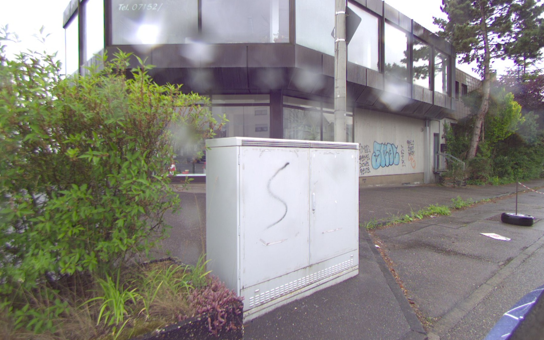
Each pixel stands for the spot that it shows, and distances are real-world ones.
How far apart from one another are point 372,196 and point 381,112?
577 centimetres

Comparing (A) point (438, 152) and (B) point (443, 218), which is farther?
(A) point (438, 152)

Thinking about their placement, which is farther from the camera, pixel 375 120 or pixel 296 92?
pixel 375 120

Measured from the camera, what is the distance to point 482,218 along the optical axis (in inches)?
317

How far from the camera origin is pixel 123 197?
8167mm

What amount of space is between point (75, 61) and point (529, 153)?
103 ft

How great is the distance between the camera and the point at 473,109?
20217 millimetres

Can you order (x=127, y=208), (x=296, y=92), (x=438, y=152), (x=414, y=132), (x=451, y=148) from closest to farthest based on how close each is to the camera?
(x=127, y=208), (x=296, y=92), (x=414, y=132), (x=438, y=152), (x=451, y=148)

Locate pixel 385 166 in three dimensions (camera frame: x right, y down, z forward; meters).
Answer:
(5.44, -0.18, 15.14)

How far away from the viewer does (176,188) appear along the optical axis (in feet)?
8.57

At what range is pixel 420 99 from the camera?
14.5 meters

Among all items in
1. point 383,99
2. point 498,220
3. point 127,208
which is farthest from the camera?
point 383,99

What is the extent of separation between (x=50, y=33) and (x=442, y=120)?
68.8 ft

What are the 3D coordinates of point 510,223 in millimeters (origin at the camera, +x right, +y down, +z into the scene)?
(5451, 1182, 7307)

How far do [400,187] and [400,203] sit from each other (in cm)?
525

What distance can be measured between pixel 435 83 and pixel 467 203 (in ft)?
24.6

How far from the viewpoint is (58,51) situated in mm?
1948

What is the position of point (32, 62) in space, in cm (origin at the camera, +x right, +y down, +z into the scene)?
(-144, -62, 181)

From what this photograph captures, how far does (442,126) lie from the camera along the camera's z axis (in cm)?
1915

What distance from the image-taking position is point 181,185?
2508 millimetres

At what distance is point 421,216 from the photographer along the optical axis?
26.3 ft

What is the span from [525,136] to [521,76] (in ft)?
41.9

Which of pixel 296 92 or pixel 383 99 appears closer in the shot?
pixel 296 92
